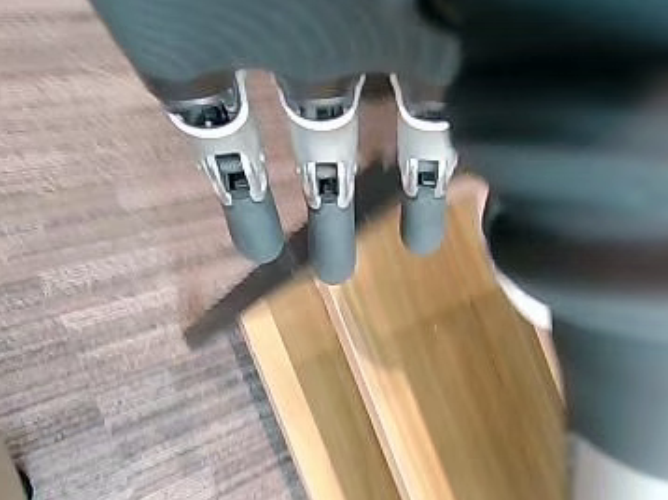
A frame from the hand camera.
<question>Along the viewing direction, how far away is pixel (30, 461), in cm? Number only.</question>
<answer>50.9</answer>
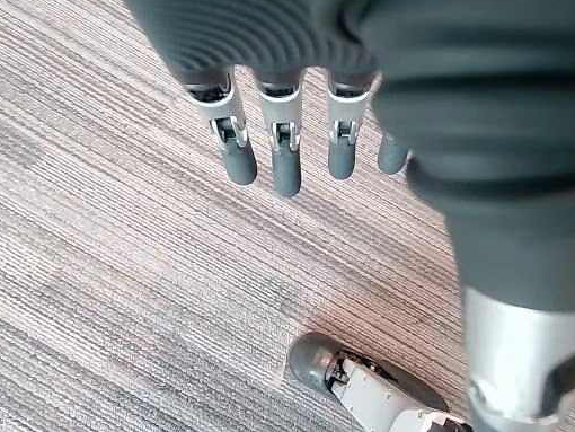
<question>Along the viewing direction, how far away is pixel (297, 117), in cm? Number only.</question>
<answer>14.5</answer>
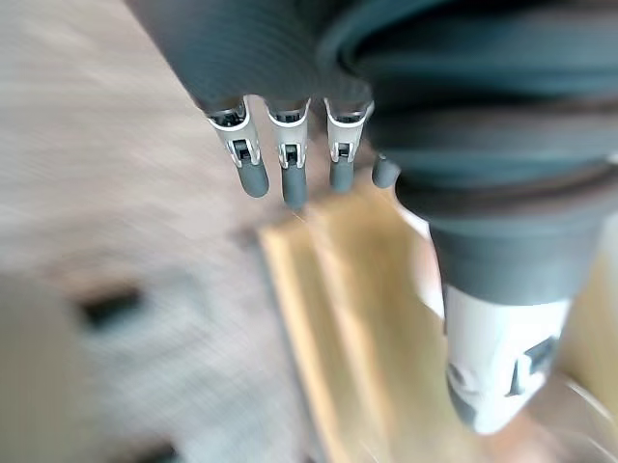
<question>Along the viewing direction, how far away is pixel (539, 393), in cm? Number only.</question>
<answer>34.1</answer>
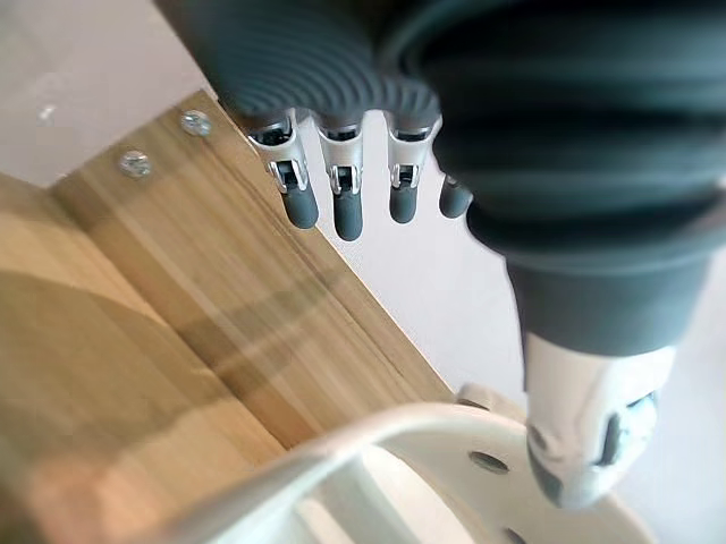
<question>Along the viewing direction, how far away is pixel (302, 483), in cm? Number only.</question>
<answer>10.0</answer>
